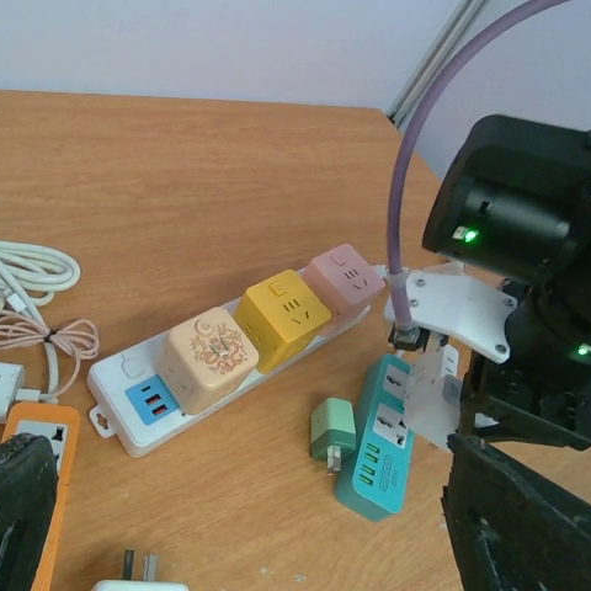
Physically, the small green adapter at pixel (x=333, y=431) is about 62 millimetres in length.
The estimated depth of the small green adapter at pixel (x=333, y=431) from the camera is 407 millimetres.
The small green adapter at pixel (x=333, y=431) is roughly 40 millimetres across.
